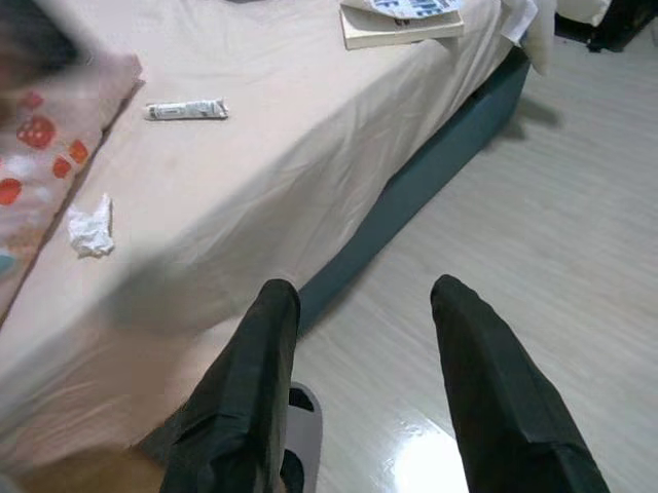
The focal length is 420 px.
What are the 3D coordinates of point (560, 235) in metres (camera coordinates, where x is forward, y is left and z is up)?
(0.946, -0.520, 0.033)

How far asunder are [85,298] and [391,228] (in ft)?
2.105

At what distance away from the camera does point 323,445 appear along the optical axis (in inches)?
30.11

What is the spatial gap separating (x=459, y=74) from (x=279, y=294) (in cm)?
81.3

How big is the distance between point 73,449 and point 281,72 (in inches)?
24.52

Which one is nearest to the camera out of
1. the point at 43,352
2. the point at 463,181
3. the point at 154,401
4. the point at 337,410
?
the point at 43,352

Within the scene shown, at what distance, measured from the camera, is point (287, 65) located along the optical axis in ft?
2.327

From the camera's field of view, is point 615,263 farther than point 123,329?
Yes

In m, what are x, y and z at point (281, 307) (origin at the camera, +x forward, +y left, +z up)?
(0.089, 0.010, -0.012)

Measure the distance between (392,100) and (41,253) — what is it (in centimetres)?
54.2

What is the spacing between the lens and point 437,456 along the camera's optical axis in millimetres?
722

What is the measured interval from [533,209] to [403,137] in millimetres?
442

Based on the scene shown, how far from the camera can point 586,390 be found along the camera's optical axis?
75.8cm

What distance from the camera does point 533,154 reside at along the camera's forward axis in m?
1.108

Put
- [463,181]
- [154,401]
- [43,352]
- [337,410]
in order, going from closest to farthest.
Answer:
[43,352] < [154,401] < [337,410] < [463,181]

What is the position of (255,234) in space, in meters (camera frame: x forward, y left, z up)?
(0.605, 0.104, 0.022)

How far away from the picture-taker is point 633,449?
691mm

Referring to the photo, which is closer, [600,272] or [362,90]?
[362,90]

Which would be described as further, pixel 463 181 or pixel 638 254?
pixel 463 181

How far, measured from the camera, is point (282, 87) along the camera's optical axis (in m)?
0.675

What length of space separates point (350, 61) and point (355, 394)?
1.954ft

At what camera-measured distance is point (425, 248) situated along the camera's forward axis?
988 millimetres

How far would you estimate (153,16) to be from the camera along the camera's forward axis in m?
0.880
